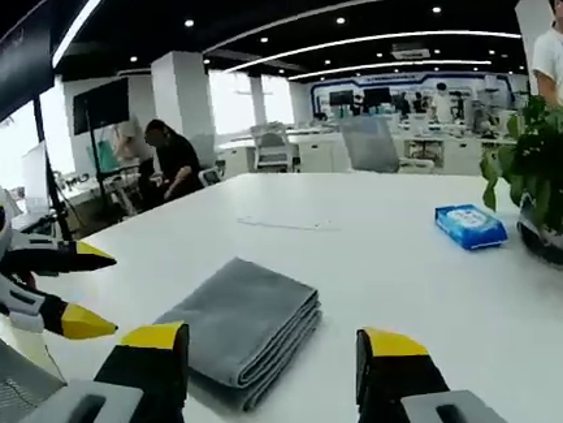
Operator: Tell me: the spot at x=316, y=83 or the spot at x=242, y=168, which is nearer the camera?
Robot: The spot at x=242, y=168.
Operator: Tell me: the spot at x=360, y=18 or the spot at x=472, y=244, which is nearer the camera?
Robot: The spot at x=472, y=244.
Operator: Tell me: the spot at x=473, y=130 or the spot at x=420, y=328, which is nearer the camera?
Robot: The spot at x=420, y=328.
